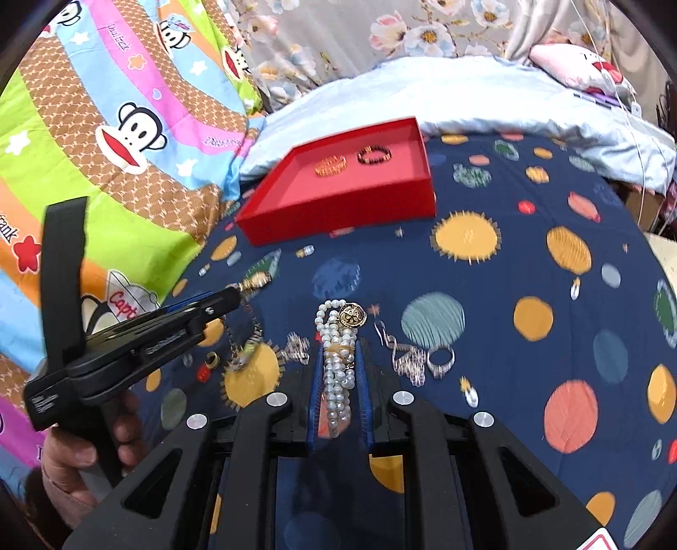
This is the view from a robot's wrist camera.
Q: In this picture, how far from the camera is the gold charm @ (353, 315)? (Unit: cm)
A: 14.0 cm
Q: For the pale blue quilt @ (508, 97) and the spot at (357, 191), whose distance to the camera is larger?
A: The pale blue quilt @ (508, 97)
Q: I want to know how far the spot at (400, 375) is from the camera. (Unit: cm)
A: 17.1 cm
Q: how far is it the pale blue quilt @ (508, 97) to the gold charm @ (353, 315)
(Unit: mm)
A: 642 mm
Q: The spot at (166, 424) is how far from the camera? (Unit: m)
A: 0.202 m
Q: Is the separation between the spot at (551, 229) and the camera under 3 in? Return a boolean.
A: False
